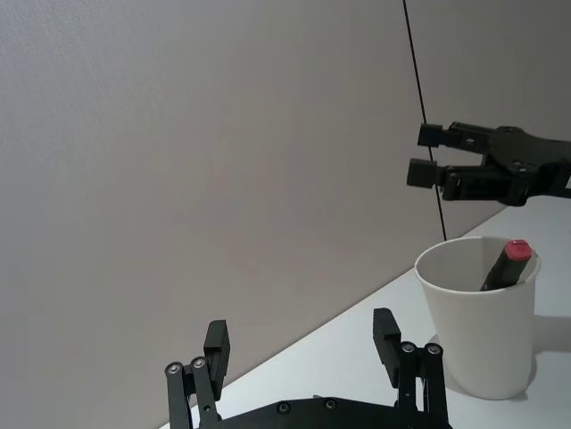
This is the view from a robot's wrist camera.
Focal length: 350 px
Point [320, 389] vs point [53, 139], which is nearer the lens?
point [53, 139]
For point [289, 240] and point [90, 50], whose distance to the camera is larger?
point [289, 240]
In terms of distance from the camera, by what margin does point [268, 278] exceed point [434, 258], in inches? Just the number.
3.3
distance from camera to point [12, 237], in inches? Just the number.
10.8
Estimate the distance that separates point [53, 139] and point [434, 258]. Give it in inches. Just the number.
13.1
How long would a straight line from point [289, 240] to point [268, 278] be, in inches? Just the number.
1.9
